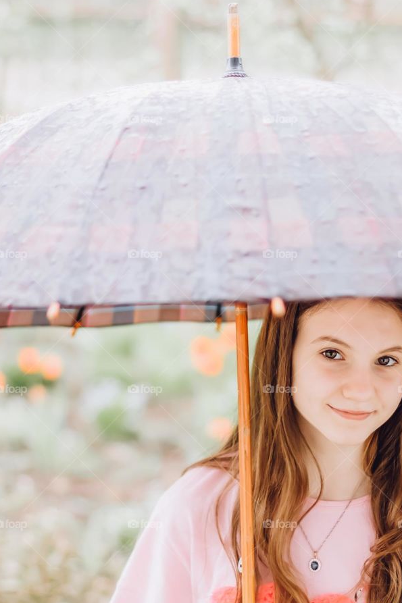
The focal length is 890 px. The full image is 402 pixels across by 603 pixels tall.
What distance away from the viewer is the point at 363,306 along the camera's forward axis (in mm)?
1587

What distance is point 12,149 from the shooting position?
4.30 feet

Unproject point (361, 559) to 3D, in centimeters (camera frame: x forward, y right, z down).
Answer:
(171, 32, 51)

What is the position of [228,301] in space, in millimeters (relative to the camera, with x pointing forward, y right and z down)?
(1047, 33, 0)

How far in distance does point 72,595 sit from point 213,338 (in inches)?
53.9

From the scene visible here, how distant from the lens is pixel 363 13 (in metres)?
4.39

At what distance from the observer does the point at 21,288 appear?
1114mm

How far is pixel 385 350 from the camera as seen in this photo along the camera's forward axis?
1576 millimetres

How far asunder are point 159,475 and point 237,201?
13.7 feet

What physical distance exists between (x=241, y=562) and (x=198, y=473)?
0.32 metres

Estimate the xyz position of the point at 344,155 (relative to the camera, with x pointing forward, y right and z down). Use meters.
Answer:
(1.17, 0.19, -0.19)

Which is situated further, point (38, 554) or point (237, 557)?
point (38, 554)

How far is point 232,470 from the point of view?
184cm

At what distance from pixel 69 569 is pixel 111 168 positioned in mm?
2799

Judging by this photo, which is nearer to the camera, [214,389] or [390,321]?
[390,321]

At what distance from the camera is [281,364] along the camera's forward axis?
5.72ft

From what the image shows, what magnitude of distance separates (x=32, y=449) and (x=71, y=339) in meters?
1.58

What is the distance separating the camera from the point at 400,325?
64.1 inches

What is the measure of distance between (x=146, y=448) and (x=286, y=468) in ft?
12.4

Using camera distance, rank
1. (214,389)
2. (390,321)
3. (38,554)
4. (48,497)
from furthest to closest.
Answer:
1. (214,389)
2. (48,497)
3. (38,554)
4. (390,321)

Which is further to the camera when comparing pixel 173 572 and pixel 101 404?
pixel 101 404

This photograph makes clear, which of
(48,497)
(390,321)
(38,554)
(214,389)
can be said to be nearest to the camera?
(390,321)

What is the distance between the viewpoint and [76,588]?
12.4ft
